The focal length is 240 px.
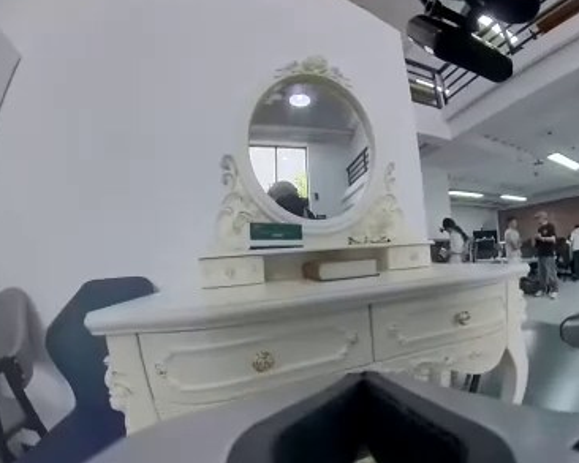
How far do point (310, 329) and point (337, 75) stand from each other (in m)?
0.819

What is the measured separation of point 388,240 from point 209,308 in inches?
23.44

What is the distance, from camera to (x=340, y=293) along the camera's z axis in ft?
1.140

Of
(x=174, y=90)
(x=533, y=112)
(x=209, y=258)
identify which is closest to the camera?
(x=209, y=258)

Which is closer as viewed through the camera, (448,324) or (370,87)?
(448,324)

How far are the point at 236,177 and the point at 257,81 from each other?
336mm

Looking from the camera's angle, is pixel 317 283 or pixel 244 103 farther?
pixel 244 103

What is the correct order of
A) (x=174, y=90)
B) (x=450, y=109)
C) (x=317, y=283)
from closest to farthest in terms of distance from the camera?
(x=317, y=283), (x=174, y=90), (x=450, y=109)

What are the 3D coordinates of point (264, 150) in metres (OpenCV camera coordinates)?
(-0.080, -0.246, 0.741)

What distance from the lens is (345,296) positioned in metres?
0.345

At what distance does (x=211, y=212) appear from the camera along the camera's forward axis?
68.8cm

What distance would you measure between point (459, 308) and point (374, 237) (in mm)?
387

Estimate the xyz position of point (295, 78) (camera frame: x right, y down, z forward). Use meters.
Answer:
(-0.005, -0.506, 0.744)

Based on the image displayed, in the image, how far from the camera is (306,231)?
67.8 cm

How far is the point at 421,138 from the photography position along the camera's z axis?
7.773 feet

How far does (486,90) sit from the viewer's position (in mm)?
1671

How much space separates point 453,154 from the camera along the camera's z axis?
2743 millimetres

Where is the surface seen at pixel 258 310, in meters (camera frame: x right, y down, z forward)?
(-0.045, 0.106, 0.322)

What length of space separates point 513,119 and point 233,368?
10.395 feet

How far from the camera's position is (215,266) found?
572 millimetres

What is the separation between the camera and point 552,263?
232.9cm

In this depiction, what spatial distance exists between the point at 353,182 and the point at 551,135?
3.467 metres

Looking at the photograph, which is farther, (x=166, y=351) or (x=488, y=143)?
(x=488, y=143)
